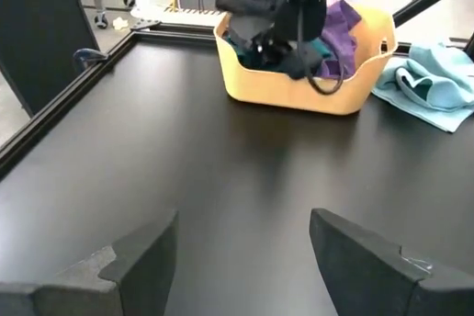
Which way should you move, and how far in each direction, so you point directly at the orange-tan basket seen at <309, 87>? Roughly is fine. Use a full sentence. The horizontal and vertical correction to target the orange-tan basket seen at <309, 87> is 13 cm to the right and 1 cm up.
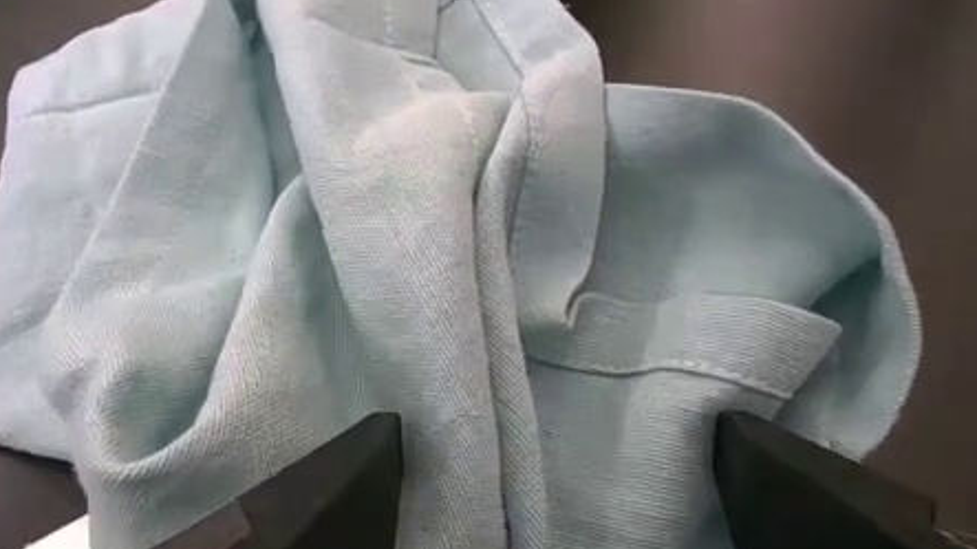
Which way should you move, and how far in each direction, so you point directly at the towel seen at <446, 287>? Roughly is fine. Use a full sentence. The horizontal and vertical correction to target the towel seen at <446, 287> is 2 cm to the left and 2 cm up.
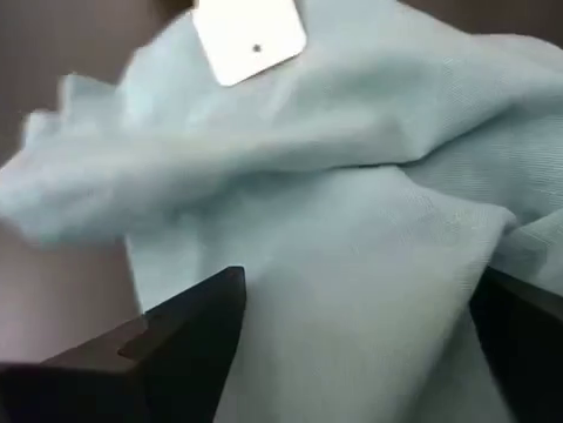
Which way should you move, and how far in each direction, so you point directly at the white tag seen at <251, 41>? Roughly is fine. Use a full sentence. The horizontal and vertical correction to target the white tag seen at <251, 41> is 4 cm to the left and 7 cm up.
